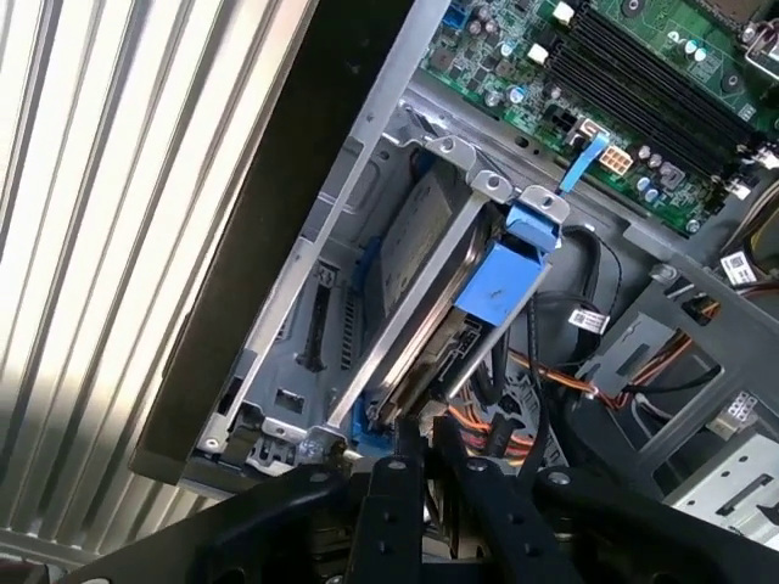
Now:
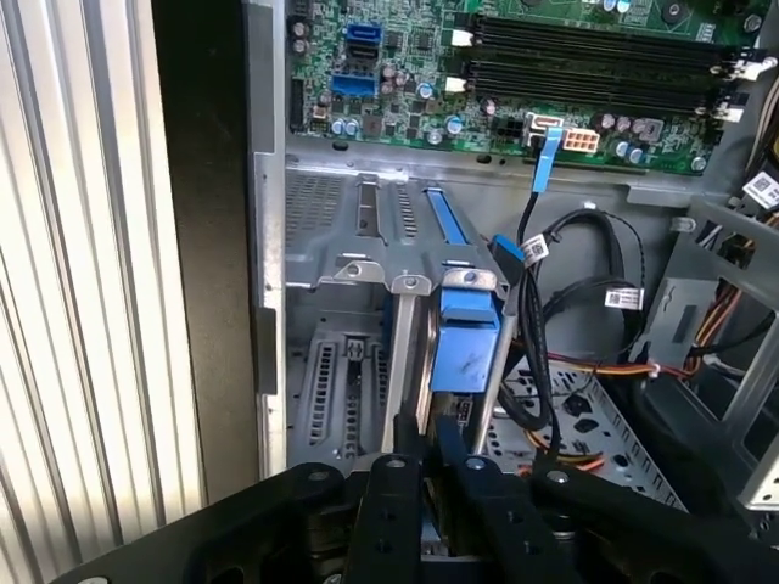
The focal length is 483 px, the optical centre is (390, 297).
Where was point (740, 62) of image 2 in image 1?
[763, 149]
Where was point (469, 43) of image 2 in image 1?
[567, 20]
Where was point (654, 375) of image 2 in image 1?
[590, 396]
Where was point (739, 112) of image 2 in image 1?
[747, 191]
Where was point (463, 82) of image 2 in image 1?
[546, 55]
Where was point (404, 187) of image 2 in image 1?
[448, 132]
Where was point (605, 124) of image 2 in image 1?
[641, 154]
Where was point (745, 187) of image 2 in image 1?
[722, 260]
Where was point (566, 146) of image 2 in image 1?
[602, 159]
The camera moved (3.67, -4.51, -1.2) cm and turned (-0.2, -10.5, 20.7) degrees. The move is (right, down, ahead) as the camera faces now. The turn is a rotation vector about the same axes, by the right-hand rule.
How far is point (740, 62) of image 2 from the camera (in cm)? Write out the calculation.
Same point in image 1: (763, 149)
Lens distortion: small
Without the rotation = (763, 149) rotated by (0.2, 10.5, -20.7) degrees = (831, -39)
Shift in y = -39 − 62 = -101 px
Pixels from centre = -39 − 297 = -336 px
Depth = (focal length × move down − pixels from centre × move ahead) ÷ shift = (483 × (-4.51) − (-336) × (-1.2)) ÷ (-101) = (-2178.33 − 403.2) ÷ (-101) = -2581.53 ÷ (-101) = 25.6 cm
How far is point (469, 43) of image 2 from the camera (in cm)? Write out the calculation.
Same point in image 1: (567, 20)
Lens distortion: small
Without the rotation = (567, 20) rotated by (0.2, 10.5, -20.7) degrees = (552, -65)
Shift in y = -65 − 43 = -108 px
Pixels from centre = -65 − 297 = -362 px
Depth = (focal length × move down − pixels from centre × move ahead) ÷ shift = (483 × (-4.51) − (-362) × (-1.2)) ÷ (-108) = (-2178.33 − 434.4) ÷ (-108) = -2612.73 ÷ (-108) = 24.2 cm
